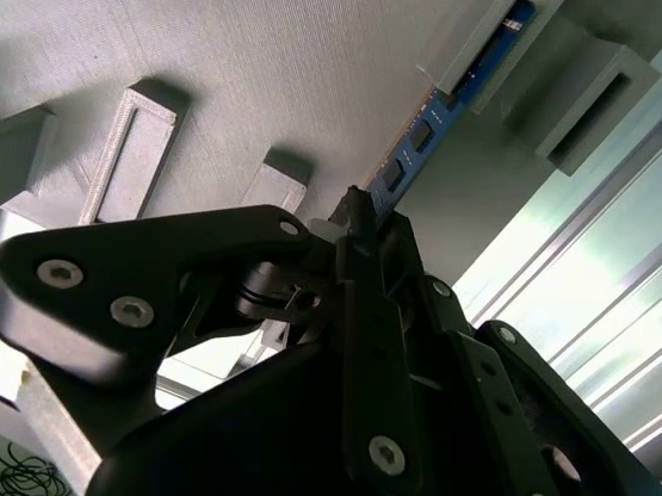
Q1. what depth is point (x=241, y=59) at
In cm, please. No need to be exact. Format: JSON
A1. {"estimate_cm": 15}

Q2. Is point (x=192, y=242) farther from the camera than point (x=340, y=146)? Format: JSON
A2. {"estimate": false}

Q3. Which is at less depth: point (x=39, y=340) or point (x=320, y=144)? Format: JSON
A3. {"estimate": "point (x=39, y=340)"}

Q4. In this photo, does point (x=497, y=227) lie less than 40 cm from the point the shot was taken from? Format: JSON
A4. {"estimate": true}

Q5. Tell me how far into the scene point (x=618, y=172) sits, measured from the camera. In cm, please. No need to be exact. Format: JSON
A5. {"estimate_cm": 17}

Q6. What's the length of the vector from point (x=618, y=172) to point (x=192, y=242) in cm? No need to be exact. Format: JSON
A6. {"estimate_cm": 16}

